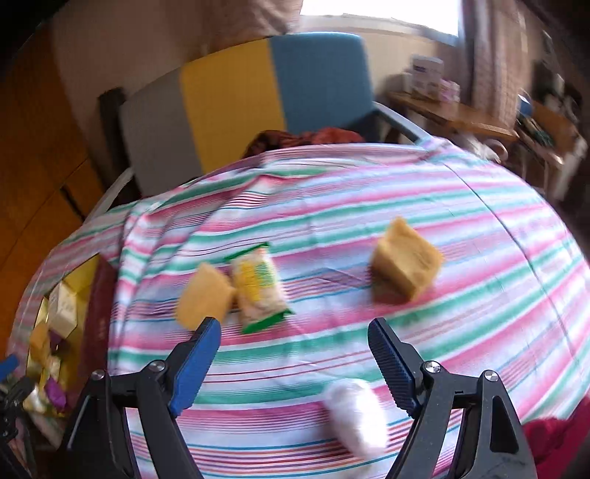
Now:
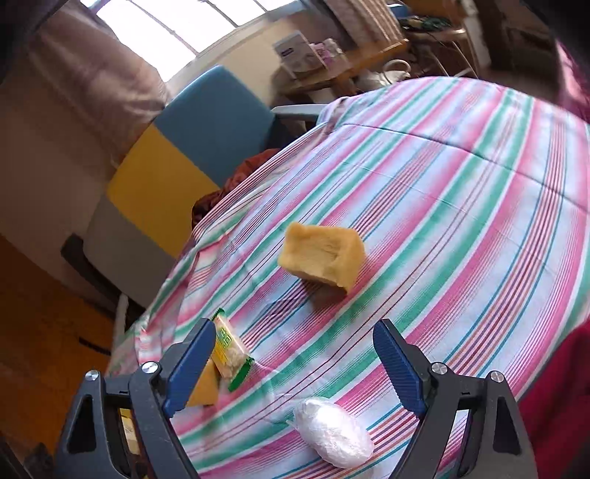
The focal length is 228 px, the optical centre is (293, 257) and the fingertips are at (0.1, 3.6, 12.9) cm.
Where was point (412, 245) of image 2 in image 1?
[468, 296]
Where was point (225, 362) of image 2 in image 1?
[255, 301]
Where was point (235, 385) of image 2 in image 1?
[253, 329]
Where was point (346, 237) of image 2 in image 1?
[437, 257]
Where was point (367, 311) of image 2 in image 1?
[420, 325]
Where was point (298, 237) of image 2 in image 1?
[399, 231]
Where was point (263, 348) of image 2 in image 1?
[303, 307]
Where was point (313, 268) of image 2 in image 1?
[404, 265]
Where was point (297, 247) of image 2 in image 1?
[396, 239]
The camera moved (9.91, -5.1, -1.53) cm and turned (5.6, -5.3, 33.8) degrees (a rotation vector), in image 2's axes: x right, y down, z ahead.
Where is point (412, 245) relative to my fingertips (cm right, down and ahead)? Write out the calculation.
In image 1: (468, 296)
Lens distortion: too large to triangulate
Depth ~ 20.1 cm
Right of the camera ~ 11.7 cm
Down from the camera ~ -1.2 cm
Offset = (right, down, depth) - fingertips = (11.7, -1.2, 20.1) - (0.1, 3.6, 12.9) = (11.6, -4.8, 7.2) cm
Is that point where the fingertips would close? no
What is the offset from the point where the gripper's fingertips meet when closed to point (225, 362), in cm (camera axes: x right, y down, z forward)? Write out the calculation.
In image 1: (255, 301)
Lens distortion: too large to triangulate
Depth ~ 23.8 cm
Right of the camera ~ -8.0 cm
Down from the camera ~ 12.3 cm
Offset = (right, down, depth) - fingertips = (-8.0, 12.3, 23.8) - (0.1, 3.6, 12.9) = (-8.1, 8.7, 10.9) cm
Is that point where the fingertips would close? no
